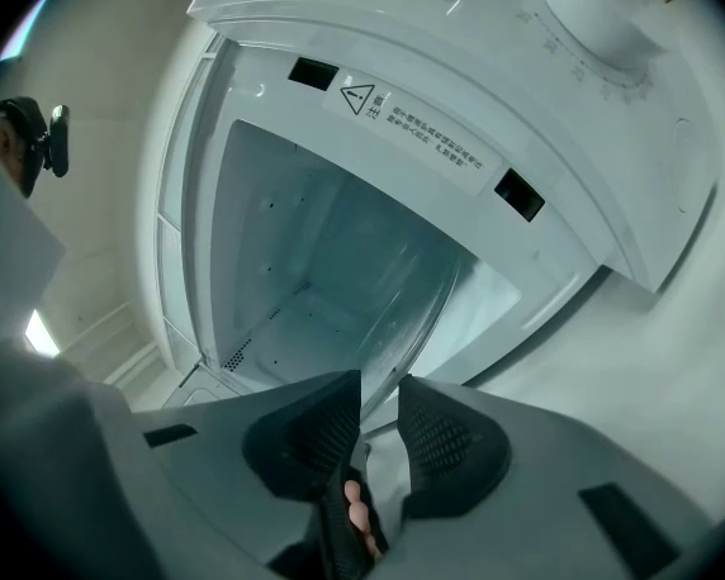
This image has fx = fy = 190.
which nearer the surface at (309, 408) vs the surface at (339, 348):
The surface at (309, 408).
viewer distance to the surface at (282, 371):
27 centimeters.
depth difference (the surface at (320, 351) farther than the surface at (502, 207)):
27 centimeters.
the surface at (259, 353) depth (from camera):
27 centimeters.
